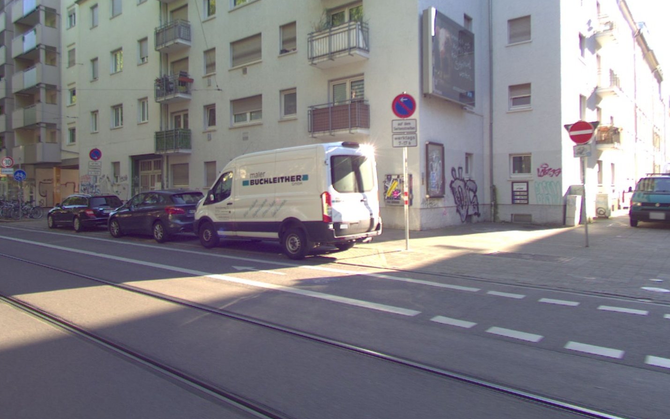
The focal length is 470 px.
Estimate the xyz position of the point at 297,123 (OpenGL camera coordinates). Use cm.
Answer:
(-154, 340, -1881)

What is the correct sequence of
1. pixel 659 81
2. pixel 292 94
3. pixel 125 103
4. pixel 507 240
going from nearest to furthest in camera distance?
1. pixel 507 240
2. pixel 292 94
3. pixel 125 103
4. pixel 659 81

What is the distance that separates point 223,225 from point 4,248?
6.27m

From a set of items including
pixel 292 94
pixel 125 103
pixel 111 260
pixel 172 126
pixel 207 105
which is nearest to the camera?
pixel 111 260

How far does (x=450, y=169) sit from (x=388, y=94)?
370 centimetres

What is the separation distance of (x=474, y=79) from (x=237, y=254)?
13883 mm

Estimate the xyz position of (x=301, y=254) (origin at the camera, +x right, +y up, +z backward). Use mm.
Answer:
(-752, -953, -10301)

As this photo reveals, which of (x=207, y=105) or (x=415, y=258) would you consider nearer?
(x=415, y=258)

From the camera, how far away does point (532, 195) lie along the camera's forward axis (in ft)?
63.3

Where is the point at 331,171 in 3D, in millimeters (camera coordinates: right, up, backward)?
(-86, 770, -9841)

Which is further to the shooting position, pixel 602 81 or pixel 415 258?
pixel 602 81

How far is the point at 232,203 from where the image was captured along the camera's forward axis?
11.6 meters

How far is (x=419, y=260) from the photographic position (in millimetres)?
10973

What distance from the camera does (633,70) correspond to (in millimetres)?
36598

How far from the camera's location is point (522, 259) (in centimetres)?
1016

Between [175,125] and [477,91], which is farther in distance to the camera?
[175,125]

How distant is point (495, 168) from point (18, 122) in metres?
34.8

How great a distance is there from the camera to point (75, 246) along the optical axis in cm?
1307

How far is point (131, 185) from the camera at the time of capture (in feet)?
88.8

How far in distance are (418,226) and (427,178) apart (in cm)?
163

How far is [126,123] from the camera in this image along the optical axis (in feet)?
88.0

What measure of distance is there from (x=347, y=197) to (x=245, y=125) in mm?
12178

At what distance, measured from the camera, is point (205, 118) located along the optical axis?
2272 centimetres
